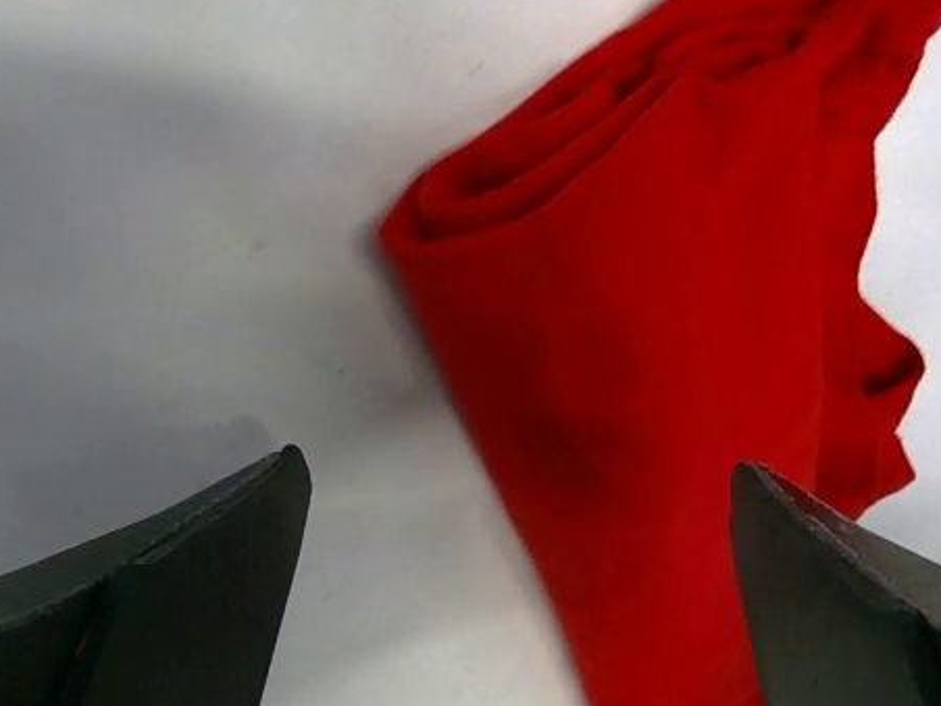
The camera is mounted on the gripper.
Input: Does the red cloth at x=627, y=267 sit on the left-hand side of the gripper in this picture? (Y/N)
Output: N
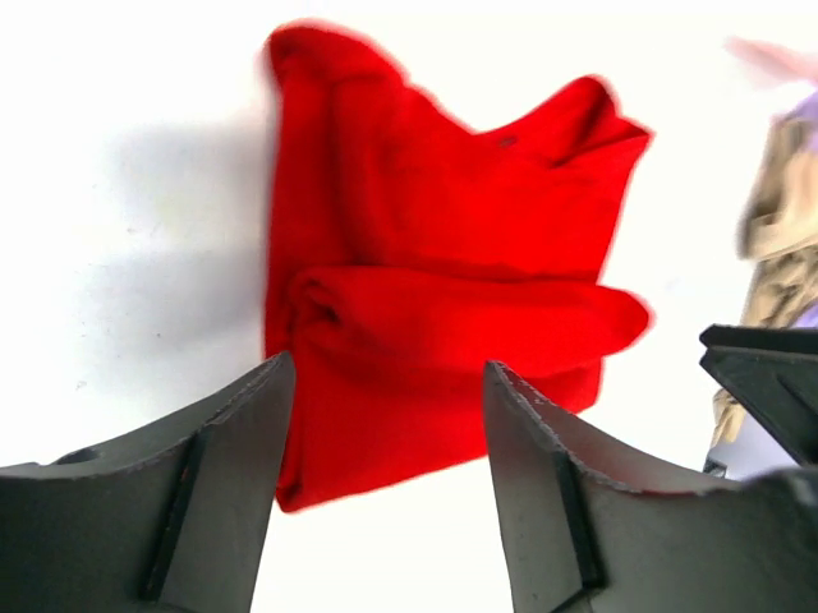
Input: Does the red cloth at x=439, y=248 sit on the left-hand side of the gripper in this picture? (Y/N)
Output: N
